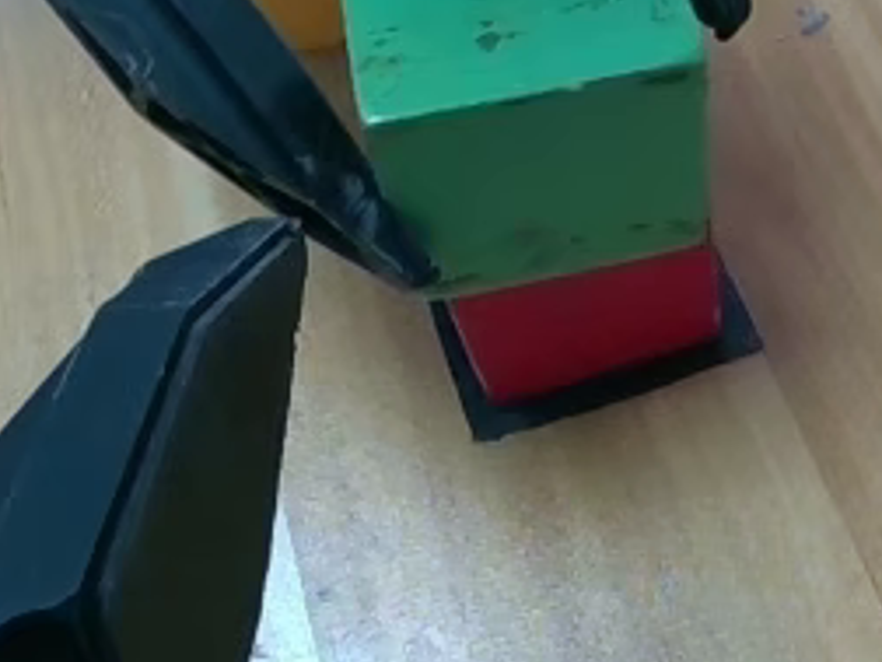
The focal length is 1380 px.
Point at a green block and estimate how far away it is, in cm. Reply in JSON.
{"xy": [519, 22], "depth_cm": 16.6}
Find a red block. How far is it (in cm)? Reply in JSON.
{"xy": [544, 338], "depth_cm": 21.7}
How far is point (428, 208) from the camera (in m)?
0.173
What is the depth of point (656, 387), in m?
0.227
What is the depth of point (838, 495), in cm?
21.2
